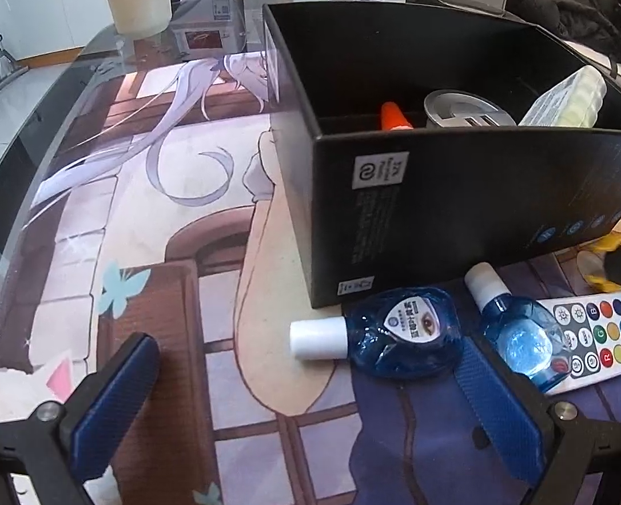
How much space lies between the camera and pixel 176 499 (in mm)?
85

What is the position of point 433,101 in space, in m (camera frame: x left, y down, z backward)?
(-0.071, -0.085, -0.178)

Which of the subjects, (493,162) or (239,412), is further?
(239,412)

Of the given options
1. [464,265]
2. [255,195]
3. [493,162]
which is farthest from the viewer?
[255,195]

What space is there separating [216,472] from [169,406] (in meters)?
0.027

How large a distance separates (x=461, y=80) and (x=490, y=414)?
0.608ft

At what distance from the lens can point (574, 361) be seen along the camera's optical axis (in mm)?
103

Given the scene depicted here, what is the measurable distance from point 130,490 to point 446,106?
23.0cm

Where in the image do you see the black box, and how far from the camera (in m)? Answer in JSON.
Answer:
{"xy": [481, 197], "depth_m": 0.092}

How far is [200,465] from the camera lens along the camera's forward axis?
93 mm

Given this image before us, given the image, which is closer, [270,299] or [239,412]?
[239,412]

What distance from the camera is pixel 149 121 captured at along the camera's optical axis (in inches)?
7.83

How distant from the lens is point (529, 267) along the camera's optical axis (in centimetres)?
13.6

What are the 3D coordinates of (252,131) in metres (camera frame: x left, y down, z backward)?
(0.033, -0.068, -0.189)

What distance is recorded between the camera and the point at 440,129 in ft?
0.233

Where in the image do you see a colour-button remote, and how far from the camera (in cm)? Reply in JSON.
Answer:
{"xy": [596, 340], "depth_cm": 10.7}

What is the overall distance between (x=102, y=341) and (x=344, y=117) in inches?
6.57

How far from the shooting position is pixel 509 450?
0.069m

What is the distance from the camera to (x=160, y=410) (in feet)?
0.336
